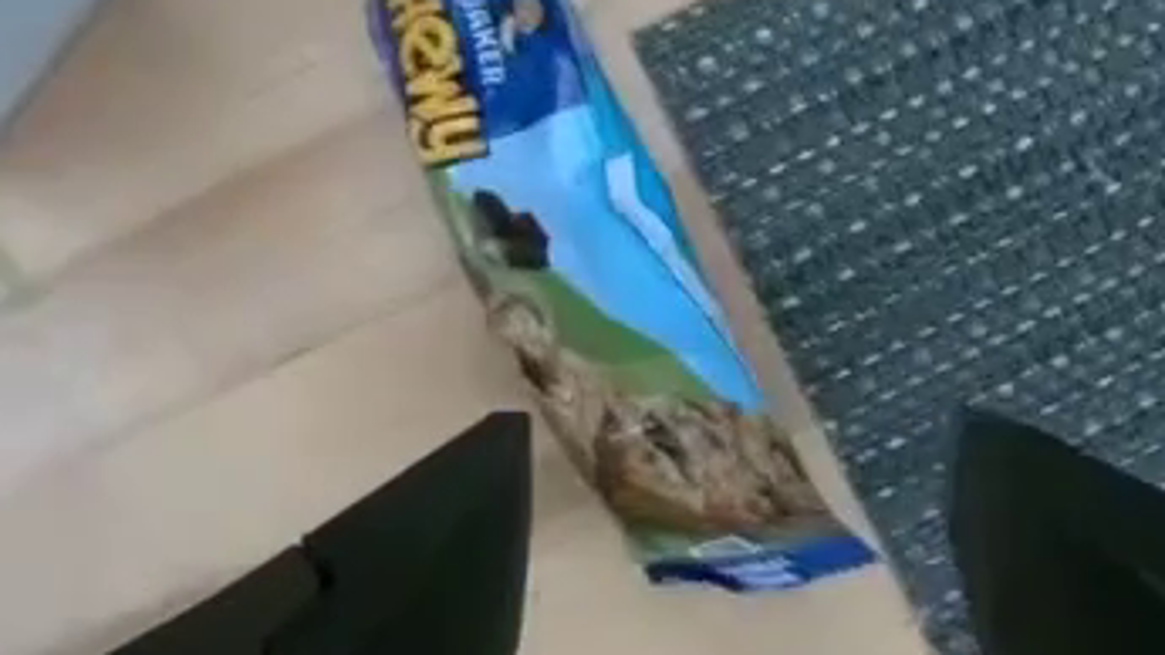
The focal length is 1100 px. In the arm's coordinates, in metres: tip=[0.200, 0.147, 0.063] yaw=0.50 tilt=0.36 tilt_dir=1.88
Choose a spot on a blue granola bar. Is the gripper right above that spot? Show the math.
Blue granola bar: at (579, 335)
Going straight down, the gripper lands at: (652, 398)
Error right in the image ≈ -0.010 m
Error up in the image ≈ 0.009 m
Image right, in the arm's axes = (cos(yaw), sin(yaw)) = (cos(0.50), sin(0.50)) = (0.878, 0.479)
Image up, in the arm's axes = (-sin(yaw), cos(yaw)) = (-0.479, 0.878)
Move = error right × image right + error up × image up = -0.010 × (0.878, 0.479) + 0.009 × (-0.479, 0.878) = (-0.013, 0.003) m
Goal = tip + move = (0.200, 0.147) + (-0.013, 0.003) = (0.187, 0.150) m
Length of the move = √((-0.013)² + 0.003²) = 0.013 m
Lined up (within 0.02 m)? 0.013 < 0.02, so yes
